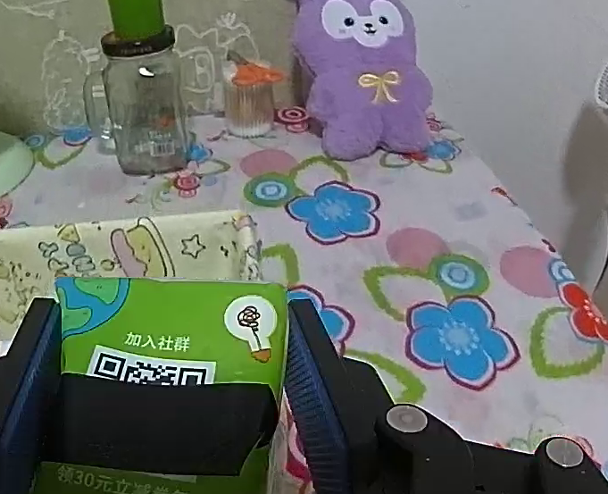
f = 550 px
farther object (pixel (460, 15) | pixel (512, 469)): Pixel (460, 15).
depth to pixel (589, 66): 73.3 cm.
pixel (517, 101) camera range: 74.0 cm.
